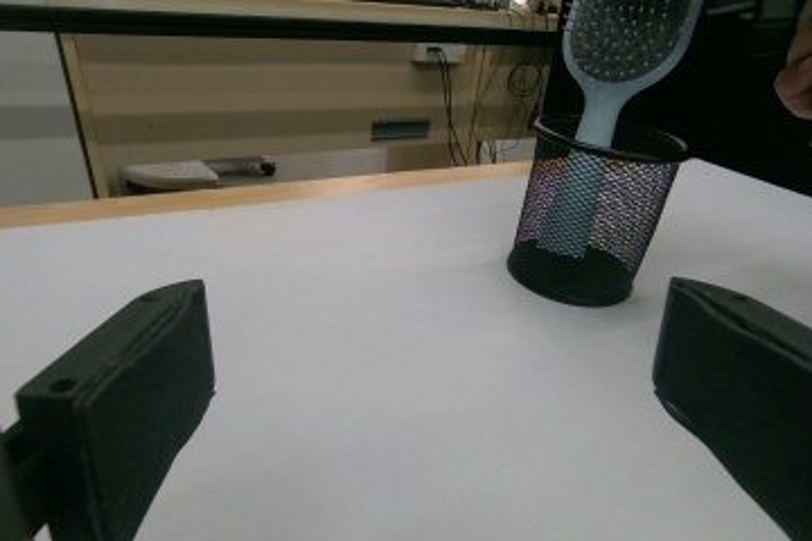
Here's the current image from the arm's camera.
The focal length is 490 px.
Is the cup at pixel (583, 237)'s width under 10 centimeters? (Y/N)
Y

